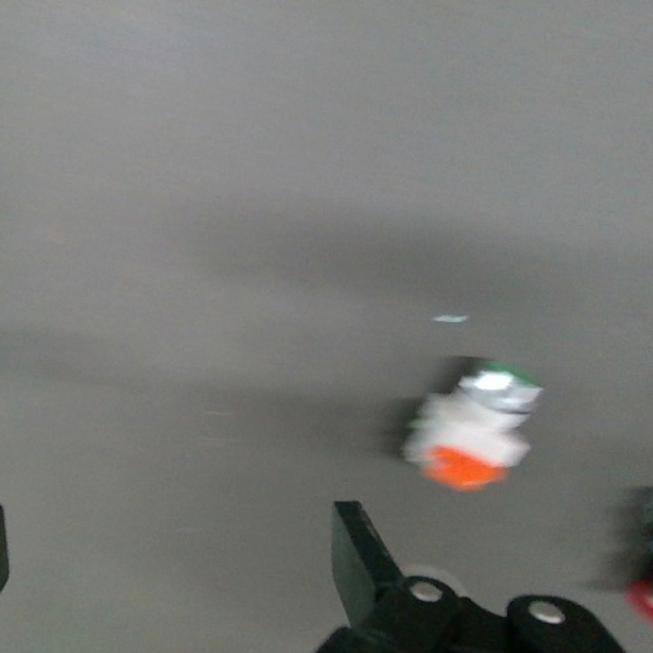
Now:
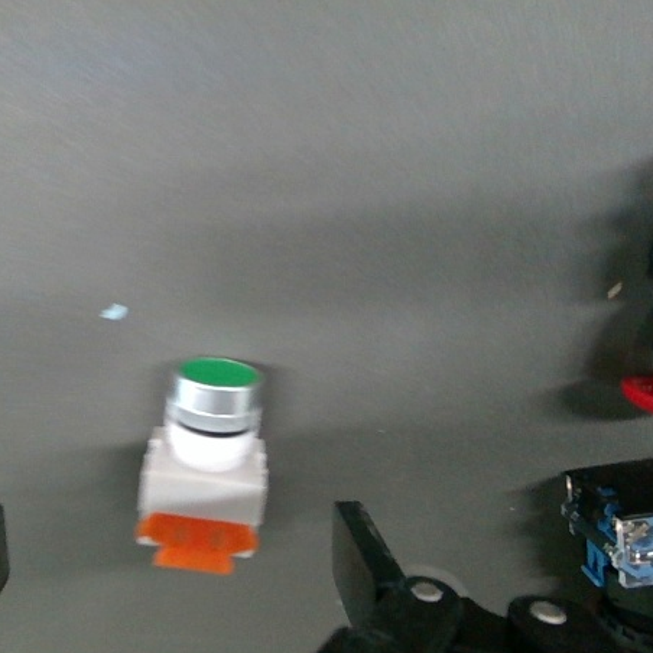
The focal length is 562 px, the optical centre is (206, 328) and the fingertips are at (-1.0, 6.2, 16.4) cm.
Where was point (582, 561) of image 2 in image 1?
[647, 561]
